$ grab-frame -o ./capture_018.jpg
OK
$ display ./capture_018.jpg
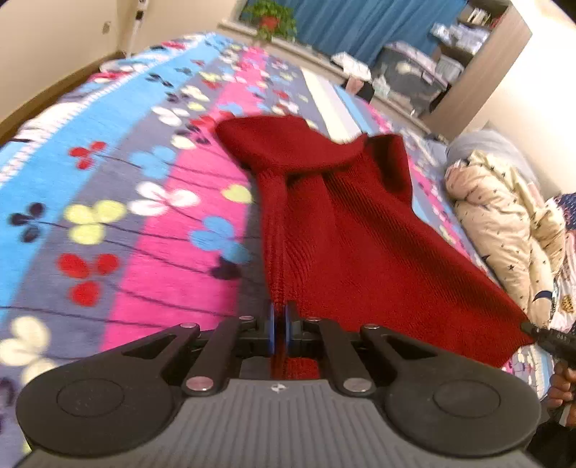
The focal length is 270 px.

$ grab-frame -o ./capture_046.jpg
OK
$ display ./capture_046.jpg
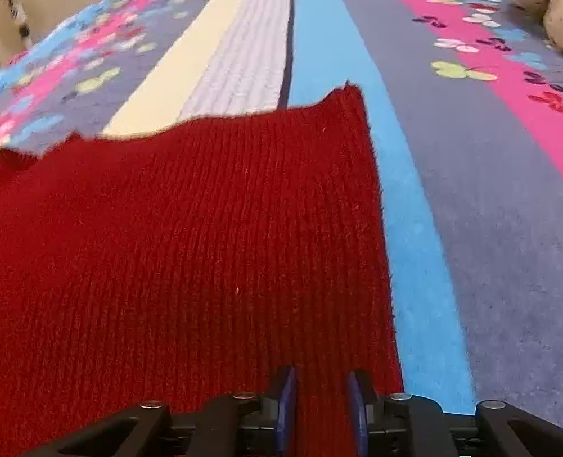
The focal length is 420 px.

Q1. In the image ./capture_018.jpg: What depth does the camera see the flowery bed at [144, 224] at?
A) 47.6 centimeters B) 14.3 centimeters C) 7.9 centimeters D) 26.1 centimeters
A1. D) 26.1 centimeters

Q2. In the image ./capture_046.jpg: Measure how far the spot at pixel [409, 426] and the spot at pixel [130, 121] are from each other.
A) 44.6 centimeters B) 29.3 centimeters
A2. A) 44.6 centimeters

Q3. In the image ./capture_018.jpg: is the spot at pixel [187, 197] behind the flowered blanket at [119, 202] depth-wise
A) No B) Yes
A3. B) Yes

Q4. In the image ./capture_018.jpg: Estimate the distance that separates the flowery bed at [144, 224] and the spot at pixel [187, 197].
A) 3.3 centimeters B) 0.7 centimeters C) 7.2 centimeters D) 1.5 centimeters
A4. C) 7.2 centimeters

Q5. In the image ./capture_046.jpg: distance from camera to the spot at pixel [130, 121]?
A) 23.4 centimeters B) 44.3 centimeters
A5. B) 44.3 centimeters

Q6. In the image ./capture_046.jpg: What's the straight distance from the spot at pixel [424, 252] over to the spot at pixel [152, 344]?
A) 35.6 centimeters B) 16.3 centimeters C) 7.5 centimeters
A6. B) 16.3 centimeters

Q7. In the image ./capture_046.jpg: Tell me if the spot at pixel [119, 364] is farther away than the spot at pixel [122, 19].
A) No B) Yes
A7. A) No

